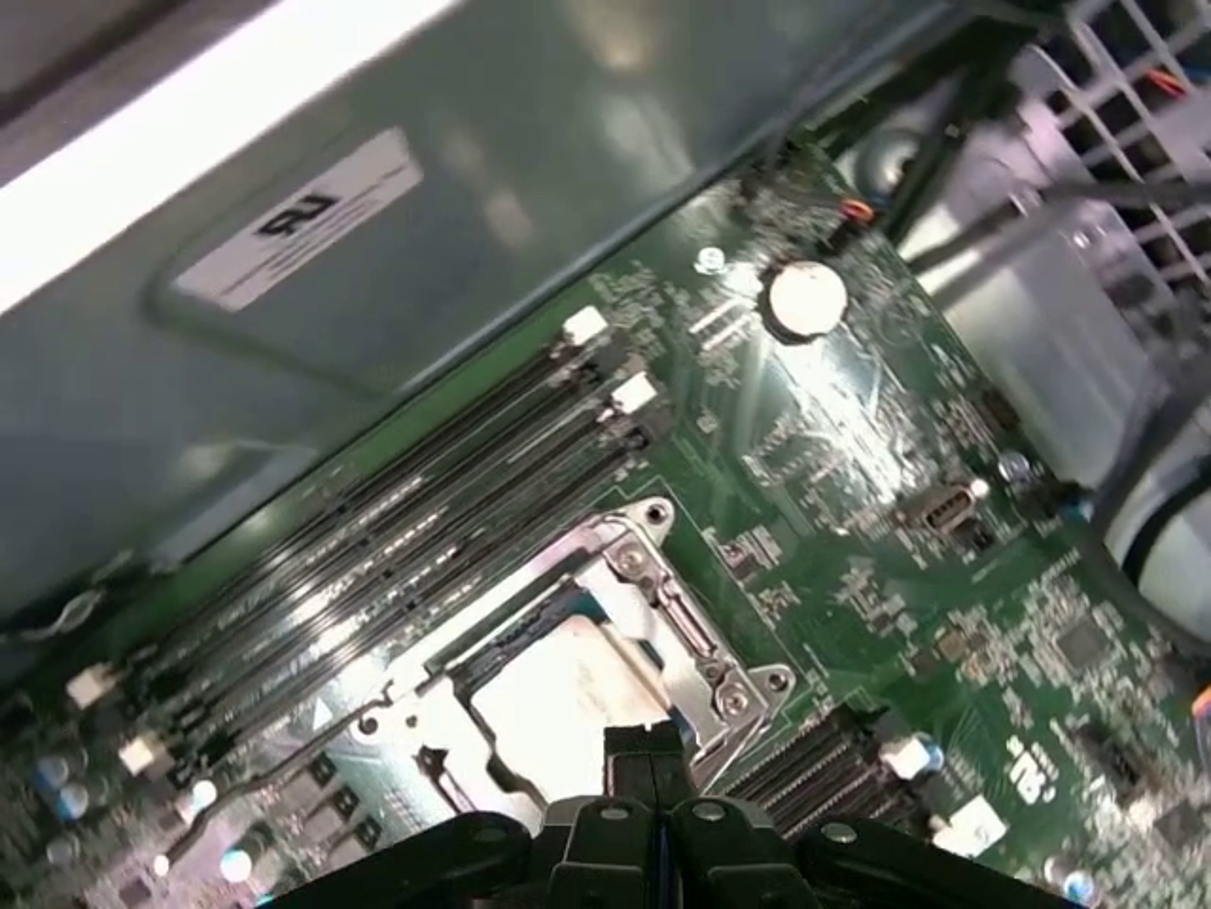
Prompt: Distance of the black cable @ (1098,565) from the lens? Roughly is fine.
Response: 197 mm.

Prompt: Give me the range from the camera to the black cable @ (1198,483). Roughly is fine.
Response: 214 mm.

